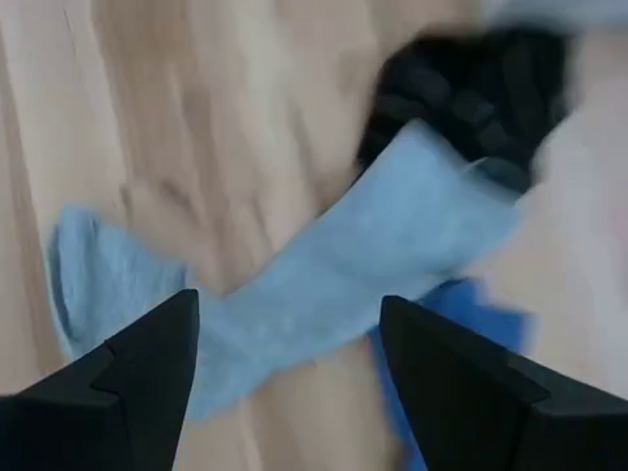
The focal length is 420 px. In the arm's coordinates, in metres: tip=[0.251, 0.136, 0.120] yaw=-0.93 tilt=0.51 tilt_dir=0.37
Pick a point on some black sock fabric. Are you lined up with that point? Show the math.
Black sock fabric: at (476, 84)
Where the gripper would land: (238, 301)
Error right in the picture ≈ 0.145 m
Error up in the picture ≈ 0.133 m
Picture right, in the arm's axes = (cos(yaw), sin(yaw)) = (cos(-0.93), sin(-0.93)) = (0.598, -0.802)
Picture up, in the arm's axes = (-sin(yaw), cos(yaw)) = (0.802, 0.598)
Move = error right × picture right + error up × picture up = 0.145 × (0.598, -0.802) + 0.133 × (0.802, 0.598) = (0.193, -0.037) m
Goal = tip + move = (0.251, 0.136) + (0.193, -0.037) = (0.444, 0.099) m
Length of the move = √(0.193² + (-0.037)²) = 0.197 m
Lined up (within 0.02 m)? 0.197 ≥ 0.02, so no
